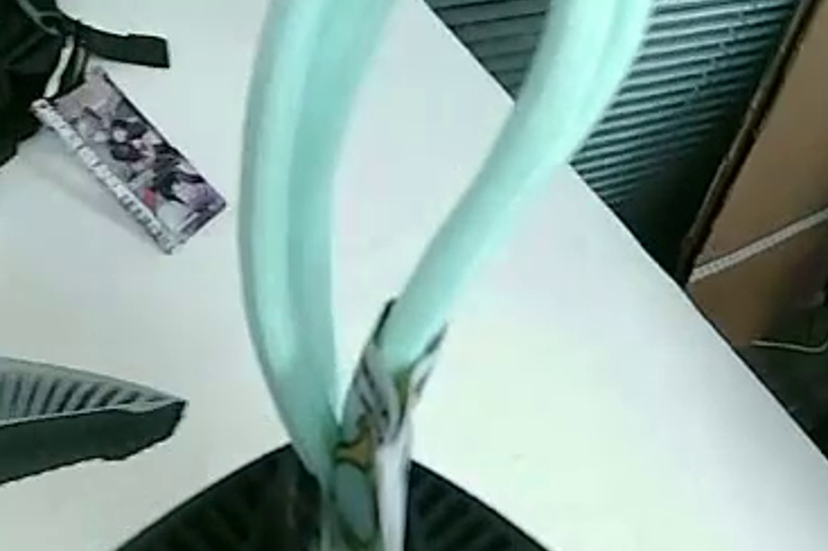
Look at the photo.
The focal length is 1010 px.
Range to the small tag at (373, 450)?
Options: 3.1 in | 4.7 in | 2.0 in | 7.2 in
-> 4.7 in
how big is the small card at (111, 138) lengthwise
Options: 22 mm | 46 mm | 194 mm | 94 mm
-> 94 mm
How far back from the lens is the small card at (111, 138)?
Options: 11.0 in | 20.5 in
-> 20.5 in
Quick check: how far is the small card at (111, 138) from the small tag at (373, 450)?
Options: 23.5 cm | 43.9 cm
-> 43.9 cm
